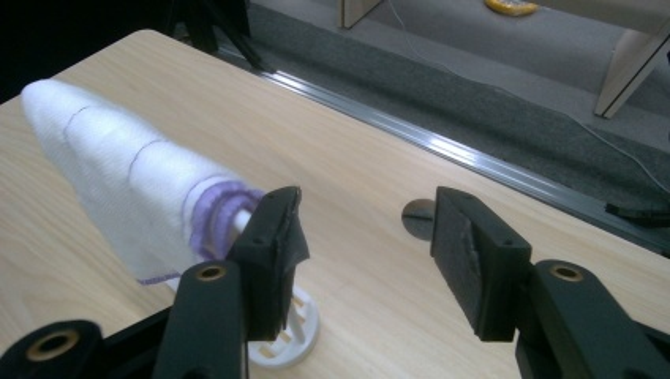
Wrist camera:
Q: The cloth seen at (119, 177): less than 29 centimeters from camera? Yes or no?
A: yes
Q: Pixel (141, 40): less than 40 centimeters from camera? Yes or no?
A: no
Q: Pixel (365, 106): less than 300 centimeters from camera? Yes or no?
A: yes
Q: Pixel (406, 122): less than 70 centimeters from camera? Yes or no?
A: no
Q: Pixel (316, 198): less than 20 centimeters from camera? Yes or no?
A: no
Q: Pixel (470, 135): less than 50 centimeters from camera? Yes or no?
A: no
